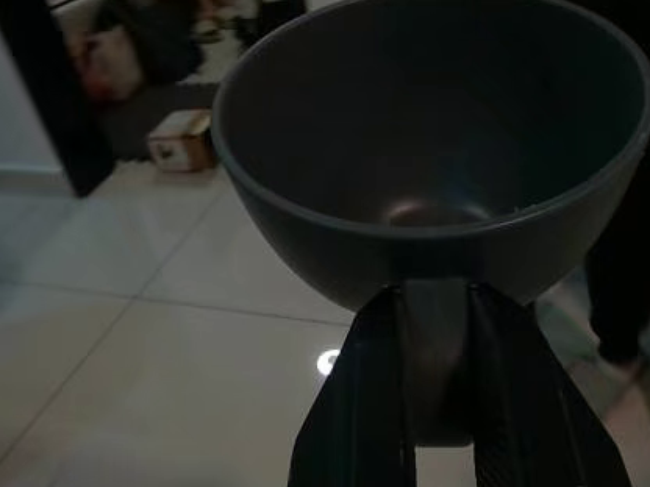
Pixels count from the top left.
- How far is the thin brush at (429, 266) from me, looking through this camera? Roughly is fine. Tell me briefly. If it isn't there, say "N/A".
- N/A
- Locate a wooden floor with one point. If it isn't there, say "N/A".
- N/A
- Say the depth of the grey bowl at (432, 136). Roughly is fine. Tell me briefly. If it isn't there, say "N/A".
- I'd estimate 17 cm.
- Range to pixel (411, 342)? Roughly is fine. Tell me briefly.
- Close to 9 cm.
- depth from camera for pixel (607, 69)
Roughly is fine. Tell me briefly.
- Somewhere near 12 cm.
